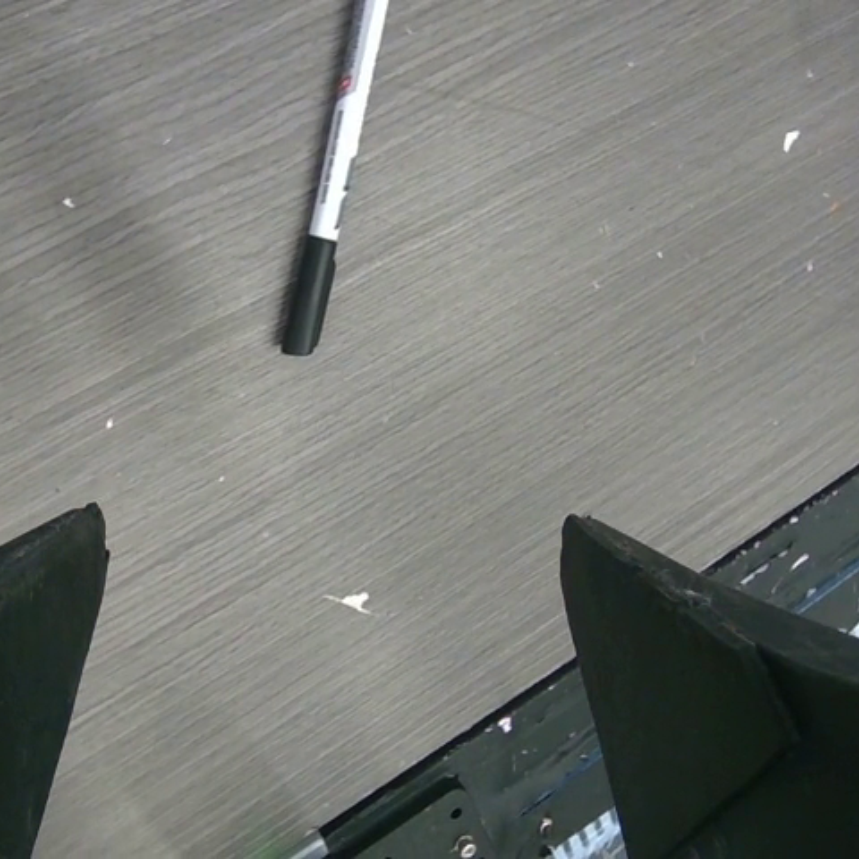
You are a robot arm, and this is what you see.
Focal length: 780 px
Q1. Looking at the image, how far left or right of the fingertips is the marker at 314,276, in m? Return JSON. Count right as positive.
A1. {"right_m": -0.008}

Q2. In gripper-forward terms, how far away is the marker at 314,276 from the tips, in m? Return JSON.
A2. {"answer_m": 0.131}

